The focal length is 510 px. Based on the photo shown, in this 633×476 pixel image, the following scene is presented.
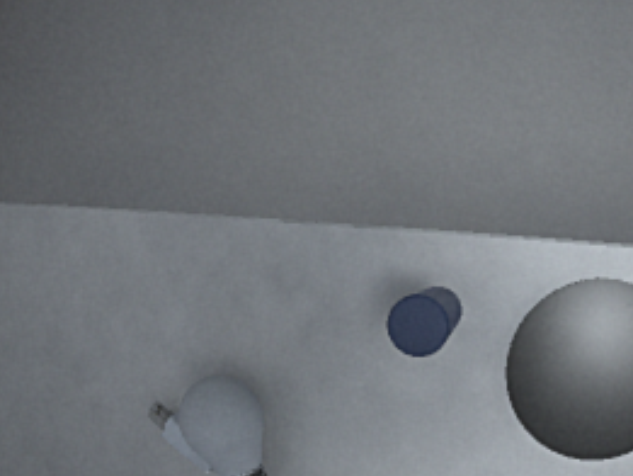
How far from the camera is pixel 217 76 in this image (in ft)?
3.93

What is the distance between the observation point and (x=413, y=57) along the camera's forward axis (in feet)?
3.38

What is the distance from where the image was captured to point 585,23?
0.91 metres

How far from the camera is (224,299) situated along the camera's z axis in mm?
306

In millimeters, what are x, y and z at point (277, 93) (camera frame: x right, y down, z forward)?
(-99, -318, 1135)

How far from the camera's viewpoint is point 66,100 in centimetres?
138.7

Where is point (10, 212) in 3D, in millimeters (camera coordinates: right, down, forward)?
(-262, -21, 386)

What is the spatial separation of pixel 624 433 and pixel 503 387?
7.2 cm

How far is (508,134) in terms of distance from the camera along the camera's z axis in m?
0.95

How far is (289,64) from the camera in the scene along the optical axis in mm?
1130

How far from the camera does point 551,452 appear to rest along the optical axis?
0.778ft
